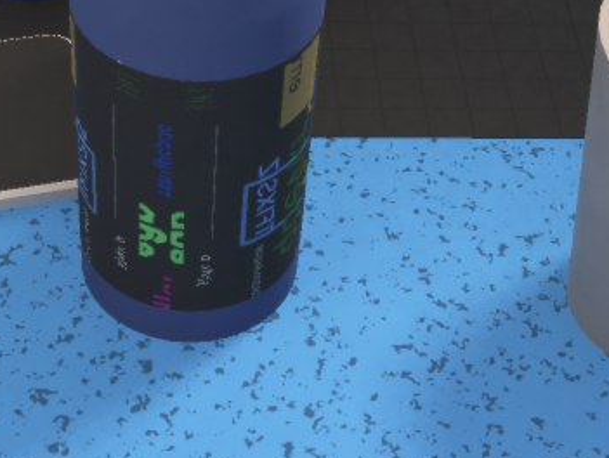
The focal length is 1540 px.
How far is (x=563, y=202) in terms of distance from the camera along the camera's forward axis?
513 mm

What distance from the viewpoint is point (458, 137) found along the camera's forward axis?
0.530m

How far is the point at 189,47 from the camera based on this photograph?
376 millimetres

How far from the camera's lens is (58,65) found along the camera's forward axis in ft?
1.728

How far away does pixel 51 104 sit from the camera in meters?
0.514

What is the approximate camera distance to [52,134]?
504 millimetres

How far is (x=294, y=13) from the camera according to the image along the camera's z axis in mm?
382

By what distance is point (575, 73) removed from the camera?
0.556 m

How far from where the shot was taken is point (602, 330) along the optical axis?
466 mm
